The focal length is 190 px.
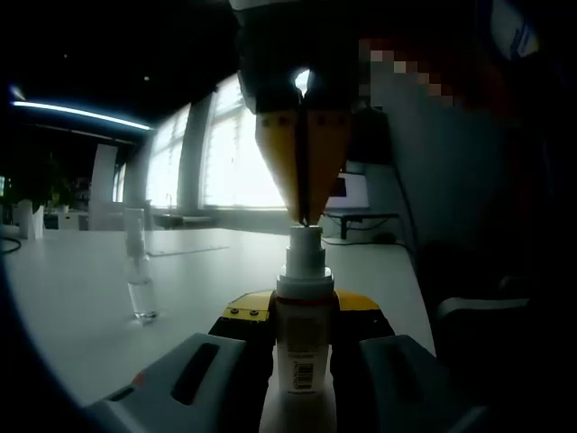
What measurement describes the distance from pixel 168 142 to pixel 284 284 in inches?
152.67

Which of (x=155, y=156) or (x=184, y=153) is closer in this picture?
(x=184, y=153)

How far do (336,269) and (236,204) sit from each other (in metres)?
1.655

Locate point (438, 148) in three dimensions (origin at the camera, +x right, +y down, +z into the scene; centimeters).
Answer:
(92.3, -38.7, 91.5)

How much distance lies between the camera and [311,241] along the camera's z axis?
92 mm

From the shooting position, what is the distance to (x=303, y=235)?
0.092 meters

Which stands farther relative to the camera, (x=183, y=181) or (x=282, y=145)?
(x=183, y=181)

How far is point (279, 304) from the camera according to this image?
8.6 centimetres

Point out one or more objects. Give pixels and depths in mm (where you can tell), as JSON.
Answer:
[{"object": "white pump bottle", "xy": [305, 347], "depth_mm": 83}, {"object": "clear cover", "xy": [141, 289]}]

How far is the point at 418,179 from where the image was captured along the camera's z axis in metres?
0.993

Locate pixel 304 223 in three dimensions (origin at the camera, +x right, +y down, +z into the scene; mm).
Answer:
(5, 7, 98)

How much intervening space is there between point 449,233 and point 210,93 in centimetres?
330.8

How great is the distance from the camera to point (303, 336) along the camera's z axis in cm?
8.2

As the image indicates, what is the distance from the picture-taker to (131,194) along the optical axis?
3530 millimetres

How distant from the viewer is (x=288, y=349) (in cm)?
8.3

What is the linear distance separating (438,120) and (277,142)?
139.7 centimetres

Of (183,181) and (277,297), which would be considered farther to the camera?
(183,181)

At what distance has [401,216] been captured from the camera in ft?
3.506
